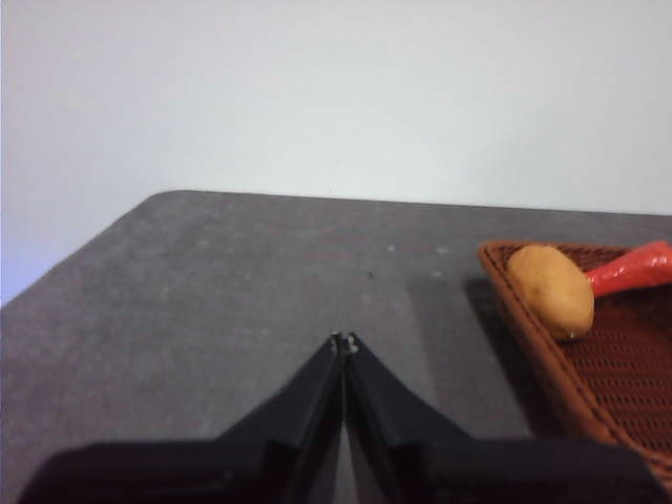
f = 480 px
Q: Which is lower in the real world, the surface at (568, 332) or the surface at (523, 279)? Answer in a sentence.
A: The one that's lower is the surface at (568, 332).
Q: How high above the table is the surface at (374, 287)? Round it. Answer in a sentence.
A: Measured up from the table, the surface at (374, 287) is at 0 centimetres.
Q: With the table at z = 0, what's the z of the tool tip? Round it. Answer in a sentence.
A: To bring its tips level with the table, the hand must descend 16 centimetres.
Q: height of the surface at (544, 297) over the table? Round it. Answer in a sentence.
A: Measured up from the table, the surface at (544, 297) is at 6 centimetres.
